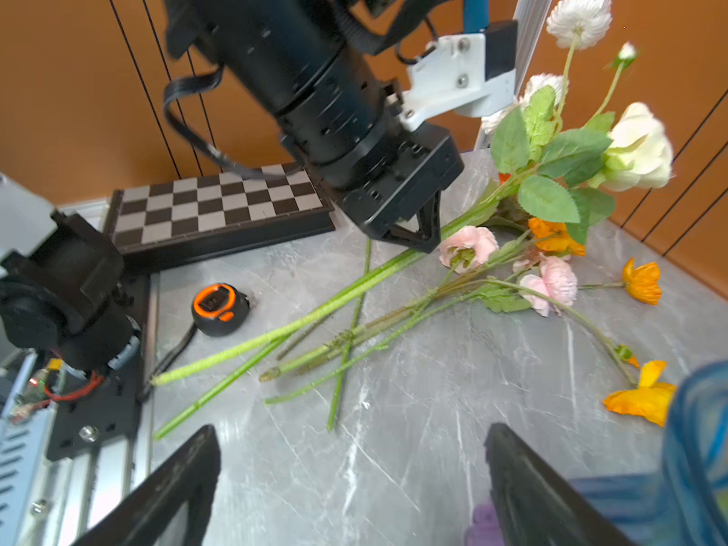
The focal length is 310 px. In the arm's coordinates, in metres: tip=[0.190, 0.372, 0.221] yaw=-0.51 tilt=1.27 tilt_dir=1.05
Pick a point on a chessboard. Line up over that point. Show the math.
Chessboard: pixel (179, 222)
Spot straight below the gripper: (342, 539)
Error right in the picture ≈ -0.236 m
Error up in the picture ≈ 0.324 m
Picture right, in the arm's axes = (cos(yaw), sin(yaw)) = (cos(-0.51), sin(-0.51)) = (0.873, -0.488)
Picture up, in the arm's axes = (-sin(yaw), cos(yaw)) = (0.488, 0.873)
Move = error right × picture right + error up × picture up = -0.236 × (0.873, -0.488) + 0.324 × (0.488, 0.873) = (-0.048, 0.398) m
Goal = tip + move = (0.190, 0.372) + (-0.048, 0.398) = (0.142, 0.770) m
Length of the move = √((-0.048)² + 0.398²) = 0.401 m
Lined up before moving (within 0.02 m)? 0.401 ≥ 0.02, so no
